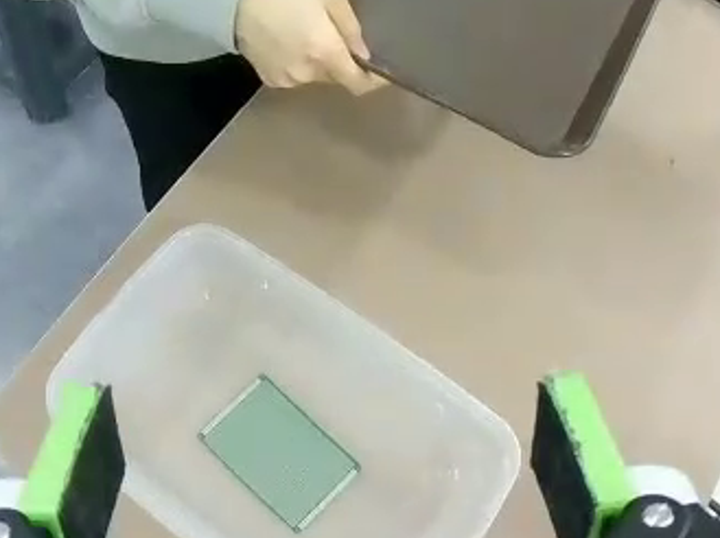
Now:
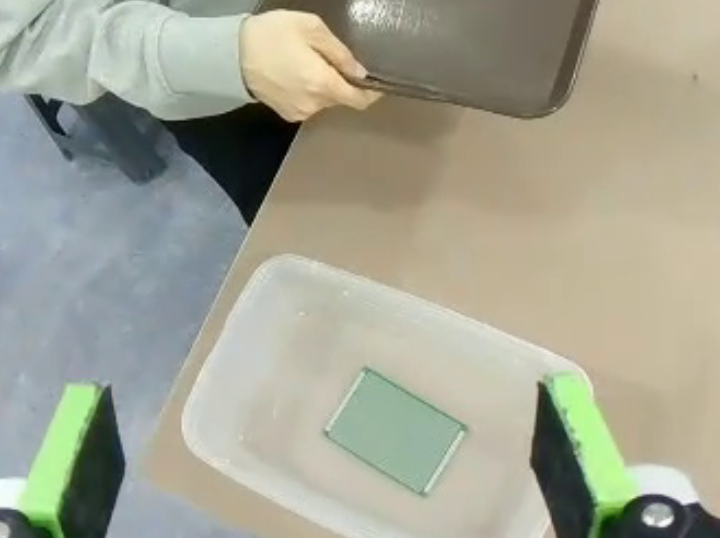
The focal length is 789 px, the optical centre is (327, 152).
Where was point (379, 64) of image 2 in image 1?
[383, 53]
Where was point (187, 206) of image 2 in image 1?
[80, 161]
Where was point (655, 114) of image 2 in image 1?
[626, 188]
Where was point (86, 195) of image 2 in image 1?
out of view
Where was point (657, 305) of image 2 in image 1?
[588, 384]
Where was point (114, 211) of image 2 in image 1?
[4, 144]
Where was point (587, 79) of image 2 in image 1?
hidden
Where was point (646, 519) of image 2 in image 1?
on the gripper
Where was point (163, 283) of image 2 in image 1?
[34, 232]
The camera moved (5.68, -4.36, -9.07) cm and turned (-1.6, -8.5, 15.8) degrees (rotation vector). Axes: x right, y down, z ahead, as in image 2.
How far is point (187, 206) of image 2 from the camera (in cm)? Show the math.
Same point in image 1: (80, 161)
Lens distortion: too large to triangulate
Depth ≈ 190.5 cm
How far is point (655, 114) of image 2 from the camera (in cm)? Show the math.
Same point in image 1: (626, 188)
Lens distortion: too large to triangulate
Depth ≈ 82.6 cm
